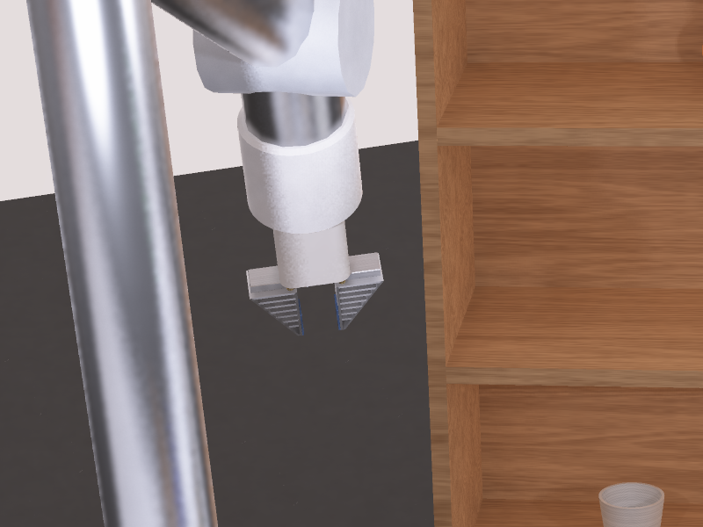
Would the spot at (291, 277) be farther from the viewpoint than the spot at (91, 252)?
yes
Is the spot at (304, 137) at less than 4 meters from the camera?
yes
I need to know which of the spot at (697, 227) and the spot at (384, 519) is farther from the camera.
the spot at (384, 519)
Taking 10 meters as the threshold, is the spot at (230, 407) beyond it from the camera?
no
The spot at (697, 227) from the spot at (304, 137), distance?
1.29 meters
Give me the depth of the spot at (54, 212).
5.88 meters
